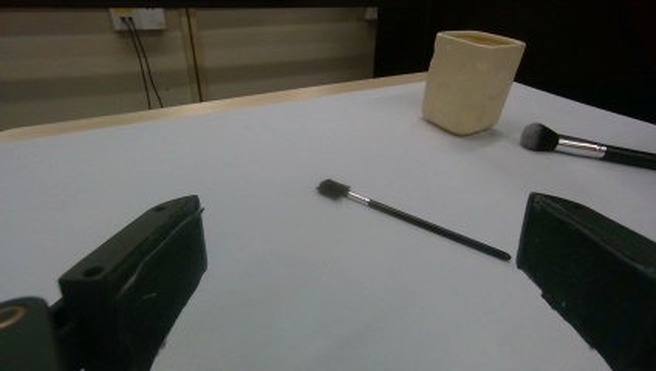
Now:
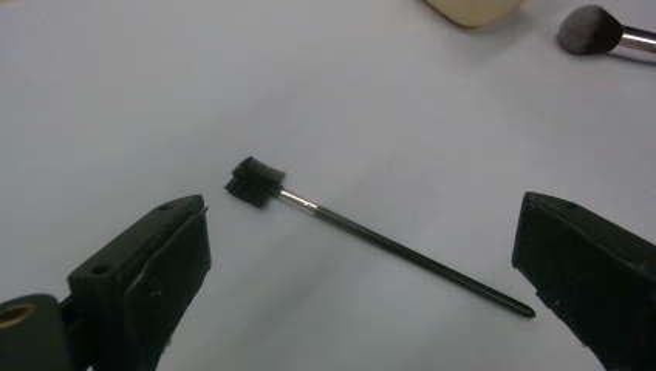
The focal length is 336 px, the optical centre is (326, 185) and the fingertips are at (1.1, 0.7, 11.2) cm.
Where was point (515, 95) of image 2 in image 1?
[493, 166]
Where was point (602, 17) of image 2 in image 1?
[542, 128]
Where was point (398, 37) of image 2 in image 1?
[416, 138]
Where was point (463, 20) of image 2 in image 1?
[455, 130]
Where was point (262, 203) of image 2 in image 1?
[336, 198]
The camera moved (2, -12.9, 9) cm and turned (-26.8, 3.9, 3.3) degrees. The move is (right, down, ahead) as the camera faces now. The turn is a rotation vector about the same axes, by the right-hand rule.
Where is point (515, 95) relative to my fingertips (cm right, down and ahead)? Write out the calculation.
In image 1: (493, 166)
Lens distortion: small
With the camera's turn undone = (493, 166) rotated by (26.8, -3.9, -3.3) degrees = (482, -16)
Shift in y = -16 - 95 = -111 px
Pixels from centre = -16 - 185 = -201 px
Depth = (focal length * move down - pixels from centre * move ahead) / shift = (336 * (-12.9) - (-201) * 9) / (-111) = (-4334.4 - (-1809)) / (-111) = -2525.4 / (-111) = 22.8 cm
Right of the camera ≈ 13.0 cm
Down from the camera ≈ -6.2 cm
From the fingertips = (right, down, depth) - fingertips = (13.0, -6.2, 22.8) - (1.1, 0.7, 11.2) = (11.9, -6.9, 11.6) cm
Between the fingers? no
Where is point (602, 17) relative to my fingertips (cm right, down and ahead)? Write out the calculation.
In image 1: (542, 128)
Lens distortion: small
With the camera's turn undone = (542, 128) rotated by (26.8, -3.9, -3.3) degrees = (546, -71)
Shift in y = -71 - 17 = -88 px
Pixels from centre = -71 - 185 = -256 px
Depth = (focal length * move down - pixels from centre * move ahead) / shift = (336 * (-12.9) - (-256) * 9) / (-88) = (-4334.4 - (-2304)) / (-88) = -2030.4 / (-88) = 23.1 cm
Right of the camera = (x - centre x) * depth / focal length = (602 - 326) * 23.1 / 336 = 19.0 cm
Down from the camera = (y - centre y) * depth / focal length = (17 - 185) * 23.1 / 336 = -11.6 cm
From the fingertips = (right, down, depth) - fingertips = (19.0, -11.6, 23.1) - (1.1, 0.7, 11.2) = (17.9, -12.3, 11.9) cm
Between the fingers? no
